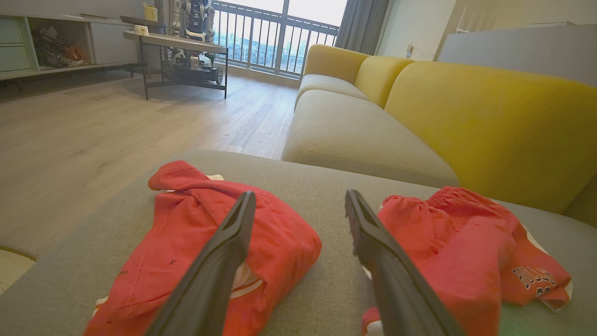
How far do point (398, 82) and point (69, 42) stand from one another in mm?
2573

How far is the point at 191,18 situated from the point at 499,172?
2925mm

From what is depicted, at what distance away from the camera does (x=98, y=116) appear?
1376mm

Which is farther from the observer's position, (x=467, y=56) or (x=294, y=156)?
(x=467, y=56)

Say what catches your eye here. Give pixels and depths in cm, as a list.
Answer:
- bunched garment (180,238): 22.2 cm
- yellow sofa (489,122): 70.1 cm
- shorts (457,252): 23.5 cm

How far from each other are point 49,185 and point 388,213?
1157mm

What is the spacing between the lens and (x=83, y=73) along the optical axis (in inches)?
83.49

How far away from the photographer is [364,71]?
2.370m

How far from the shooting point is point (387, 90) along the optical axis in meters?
1.674

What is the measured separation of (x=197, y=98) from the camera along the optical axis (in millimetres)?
2105

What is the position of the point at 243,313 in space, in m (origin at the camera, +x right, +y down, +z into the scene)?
(-0.045, 0.111, 0.186)

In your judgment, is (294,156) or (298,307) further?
(294,156)

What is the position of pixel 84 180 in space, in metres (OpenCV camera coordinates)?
(-0.836, 0.010, 0.860)

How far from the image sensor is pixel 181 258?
19.8 centimetres

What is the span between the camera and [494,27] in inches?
58.71

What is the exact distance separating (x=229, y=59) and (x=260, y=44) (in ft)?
1.842

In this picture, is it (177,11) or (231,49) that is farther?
(231,49)

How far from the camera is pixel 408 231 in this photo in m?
0.305
